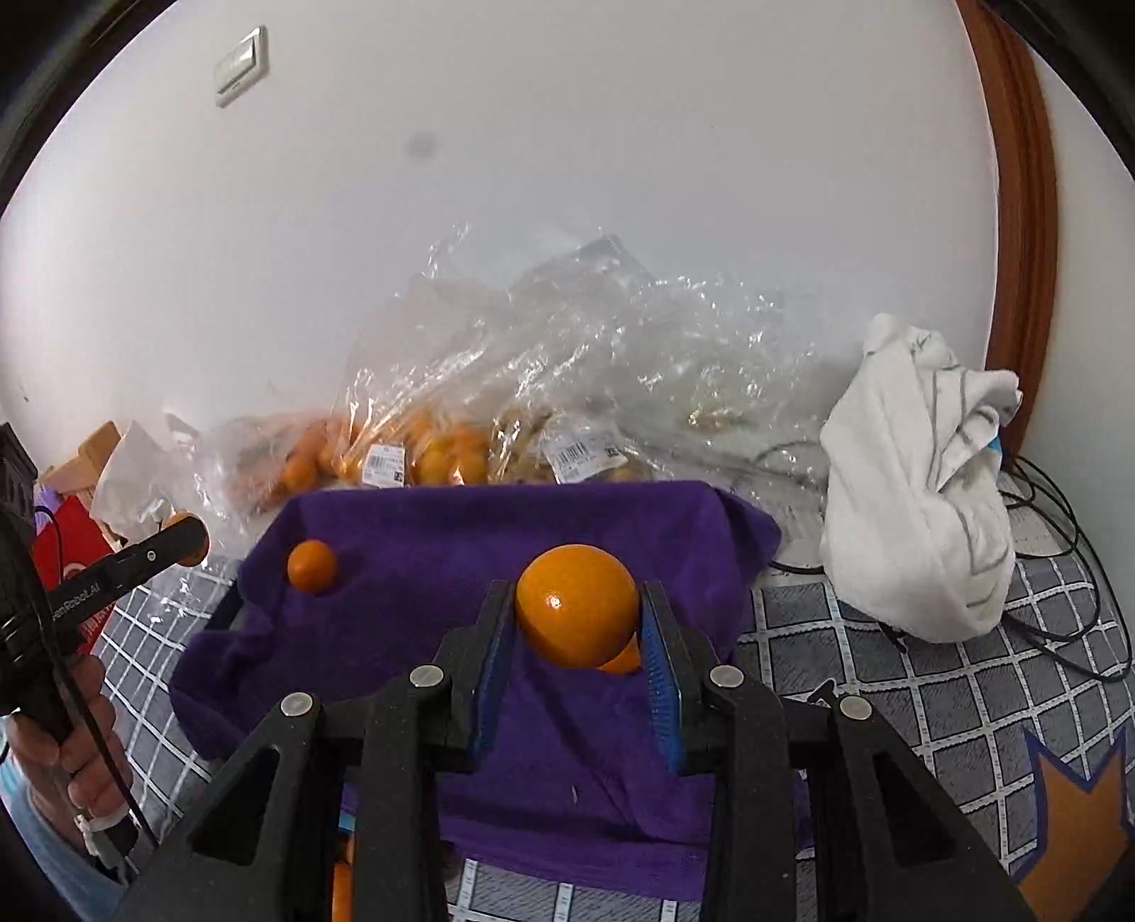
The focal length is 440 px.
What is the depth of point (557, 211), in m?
0.321
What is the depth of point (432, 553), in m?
0.290
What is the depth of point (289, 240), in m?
0.341
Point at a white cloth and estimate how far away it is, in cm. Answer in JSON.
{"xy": [916, 549], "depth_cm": 16.0}
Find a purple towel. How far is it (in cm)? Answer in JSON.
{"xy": [577, 798], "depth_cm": 15.2}
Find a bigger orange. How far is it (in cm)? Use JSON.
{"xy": [577, 600], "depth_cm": 10.3}
